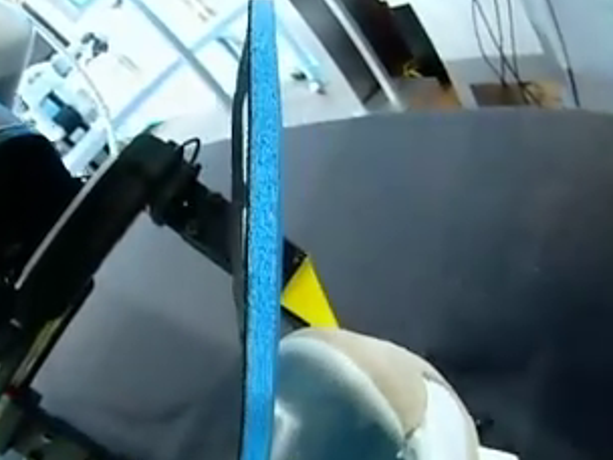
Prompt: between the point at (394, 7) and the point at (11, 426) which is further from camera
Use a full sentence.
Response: Between the point at (394, 7) and the point at (11, 426), the more distant from the lens is the point at (394, 7).

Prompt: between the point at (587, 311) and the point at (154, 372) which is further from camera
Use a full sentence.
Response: Between the point at (587, 311) and the point at (154, 372), the more distant from the lens is the point at (154, 372).

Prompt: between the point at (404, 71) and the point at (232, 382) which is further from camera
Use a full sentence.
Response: Between the point at (404, 71) and the point at (232, 382), the more distant from the lens is the point at (404, 71).

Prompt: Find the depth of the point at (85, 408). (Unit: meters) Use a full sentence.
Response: In this image, the depth of the point at (85, 408) is roughly 0.376 m.

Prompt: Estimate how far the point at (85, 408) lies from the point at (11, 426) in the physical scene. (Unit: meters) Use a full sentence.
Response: The estimated distance from the point at (85, 408) to the point at (11, 426) is 0.314 m.

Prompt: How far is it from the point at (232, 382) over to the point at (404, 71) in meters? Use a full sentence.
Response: The real-world distance between the point at (232, 382) and the point at (404, 71) is approximately 2.145 m.

